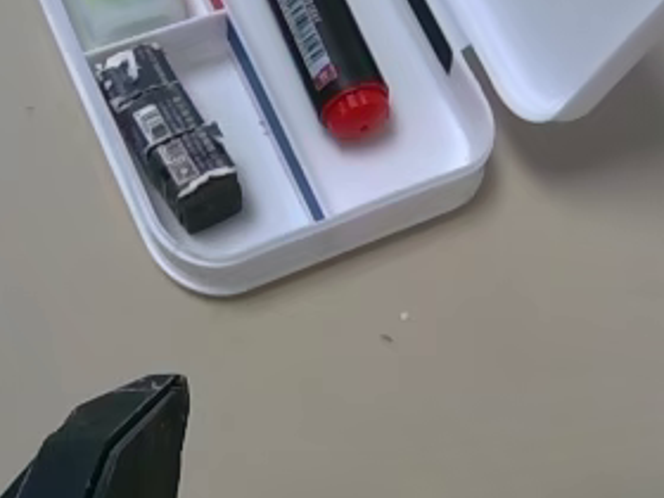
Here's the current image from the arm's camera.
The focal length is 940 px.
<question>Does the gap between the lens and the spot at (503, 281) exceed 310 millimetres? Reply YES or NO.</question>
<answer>NO.</answer>
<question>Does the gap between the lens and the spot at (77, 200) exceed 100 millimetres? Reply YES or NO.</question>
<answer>YES.</answer>
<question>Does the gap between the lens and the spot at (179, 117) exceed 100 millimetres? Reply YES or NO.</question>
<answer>YES.</answer>
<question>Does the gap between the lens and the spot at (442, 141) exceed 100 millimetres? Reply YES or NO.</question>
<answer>YES.</answer>
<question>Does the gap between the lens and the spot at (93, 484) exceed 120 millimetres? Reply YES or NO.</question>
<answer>NO.</answer>
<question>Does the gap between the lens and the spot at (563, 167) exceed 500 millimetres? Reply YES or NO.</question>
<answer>NO.</answer>
